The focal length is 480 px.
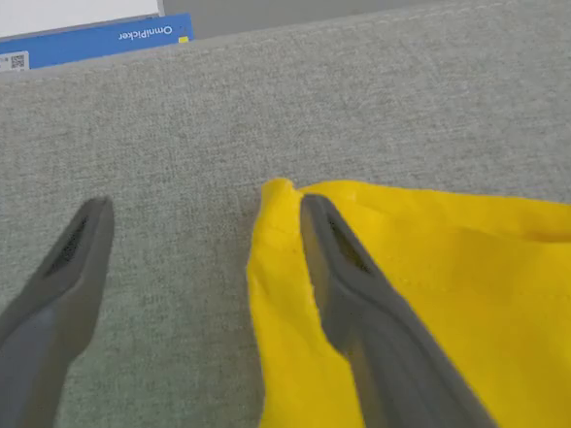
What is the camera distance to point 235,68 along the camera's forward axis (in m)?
0.157

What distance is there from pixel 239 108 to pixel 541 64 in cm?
10.0

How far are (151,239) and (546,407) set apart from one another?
0.106 meters

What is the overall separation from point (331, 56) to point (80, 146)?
89mm

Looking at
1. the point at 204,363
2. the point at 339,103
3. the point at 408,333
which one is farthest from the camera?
the point at 339,103

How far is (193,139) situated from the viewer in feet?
0.477

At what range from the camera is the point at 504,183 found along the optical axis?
0.150 m

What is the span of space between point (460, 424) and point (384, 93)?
0.113 meters

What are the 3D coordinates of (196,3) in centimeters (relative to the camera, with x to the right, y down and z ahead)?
(-10.6, -25.8, 55.4)

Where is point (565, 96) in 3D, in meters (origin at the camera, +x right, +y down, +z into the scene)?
(0.086, -0.037, 0.163)

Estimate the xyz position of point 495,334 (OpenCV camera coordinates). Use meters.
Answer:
(0.052, 0.030, 0.132)

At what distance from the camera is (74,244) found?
0.089m

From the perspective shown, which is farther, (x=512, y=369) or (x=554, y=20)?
(x=554, y=20)

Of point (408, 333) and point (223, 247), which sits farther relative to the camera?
point (223, 247)

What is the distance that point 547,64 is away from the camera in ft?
0.553

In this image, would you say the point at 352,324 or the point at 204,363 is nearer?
the point at 352,324

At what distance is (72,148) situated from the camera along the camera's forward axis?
0.464 feet

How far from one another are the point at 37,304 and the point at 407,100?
0.126 m

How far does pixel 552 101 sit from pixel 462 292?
72 mm

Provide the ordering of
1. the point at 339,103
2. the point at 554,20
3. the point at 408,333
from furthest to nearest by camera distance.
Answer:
the point at 554,20, the point at 339,103, the point at 408,333

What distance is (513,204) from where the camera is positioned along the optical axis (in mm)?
139

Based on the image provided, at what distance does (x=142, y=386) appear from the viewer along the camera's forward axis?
12.3 centimetres

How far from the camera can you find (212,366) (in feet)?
0.416
